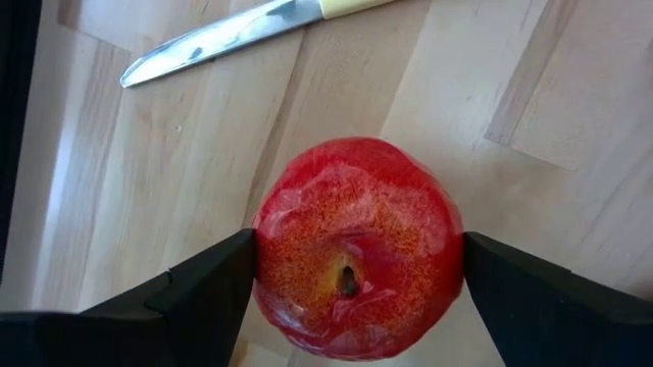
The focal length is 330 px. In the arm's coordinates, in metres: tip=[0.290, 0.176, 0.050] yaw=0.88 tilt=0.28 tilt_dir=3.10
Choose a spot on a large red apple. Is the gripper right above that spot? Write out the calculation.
Large red apple: pixel (359, 283)
Where the gripper would land: (360, 244)
Gap right in the picture ≈ 0.002 m
Gap up in the picture ≈ -0.004 m
Picture right, in the arm's axes = (cos(yaw), sin(yaw)) = (cos(0.88), sin(0.88)) = (0.637, 0.771)
Picture up, in the arm's axes = (-sin(yaw), cos(yaw)) = (-0.771, 0.637)
Move = gap right × picture right + gap up × picture up = 0.002 × (0.637, 0.771) + (-0.004) × (-0.771, 0.637) = (0.004, -0.001) m
Goal = tip + move = (0.290, 0.176) + (0.004, -0.001) = (0.294, 0.175) m
Distance to move = √(0.004² + (-0.001)²) = 0.004 m
Lined up (within 0.02 m)? 0.004 < 0.02, so yes
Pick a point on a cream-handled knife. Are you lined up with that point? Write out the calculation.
Cream-handled knife: pixel (280, 15)
Where the gripper would land: (360, 244)
Gap right in the picture ≈ -0.035 m
Gap up in the picture ≈ 0.086 m
Picture right, in the arm's axes = (cos(yaw), sin(yaw)) = (cos(0.88), sin(0.88)) = (0.637, 0.771)
Picture up, in the arm's axes = (-sin(yaw), cos(yaw)) = (-0.771, 0.637)
Move = gap right × picture right + gap up × picture up = -0.035 × (0.637, 0.771) + 0.086 × (-0.771, 0.637) = (-0.089, 0.028) m
Goal = tip + move = (0.290, 0.176) + (-0.089, 0.028) = (0.201, 0.204) m
Distance to move = √((-0.089)² + 0.028²) = 0.093 m
Lined up (within 0.02 m)? 0.093 ≥ 0.02, so no
